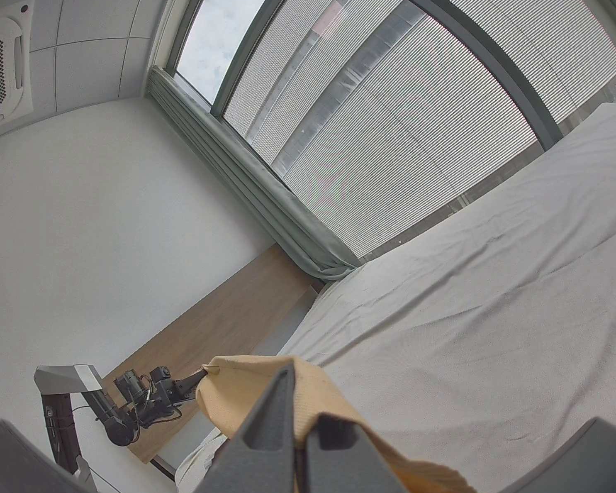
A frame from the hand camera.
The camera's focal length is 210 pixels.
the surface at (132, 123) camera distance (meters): 1.37
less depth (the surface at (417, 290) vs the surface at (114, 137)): surface at (417, 290)
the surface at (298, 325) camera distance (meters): 1.30
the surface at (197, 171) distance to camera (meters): 1.52
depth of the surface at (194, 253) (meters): 1.20
